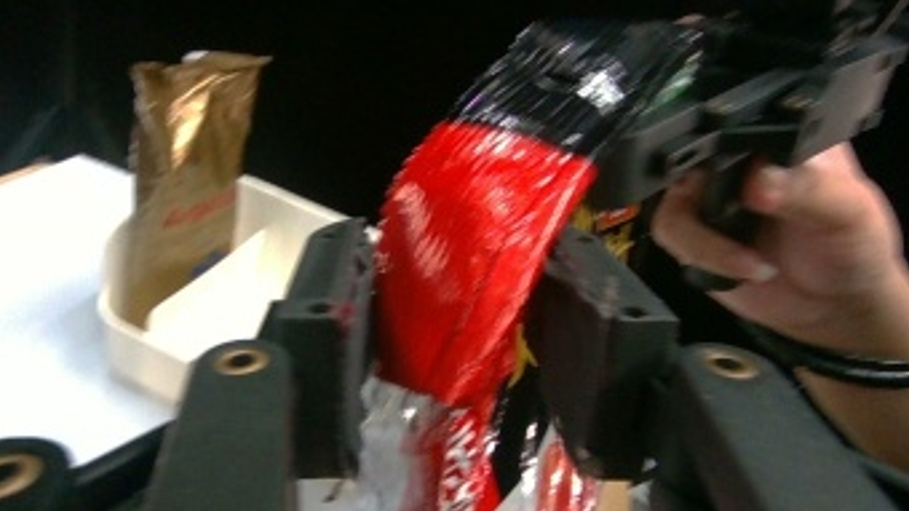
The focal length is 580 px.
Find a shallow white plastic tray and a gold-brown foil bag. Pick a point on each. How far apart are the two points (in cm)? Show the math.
Shallow white plastic tray: at (212, 311), depth ≈ 39.2 cm
Gold-brown foil bag: at (196, 94), depth ≈ 31.8 cm
Difference across the image ≈ 12.7 cm
Depth difference = 39.2 − 31.8 = 7.4 cm
Total distance = √(difference across the image² + depth difference²) = √(12.7² + 7.4²) = 14.7 cm
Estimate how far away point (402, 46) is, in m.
1.055
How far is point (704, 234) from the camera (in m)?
0.241
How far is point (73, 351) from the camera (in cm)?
36.0
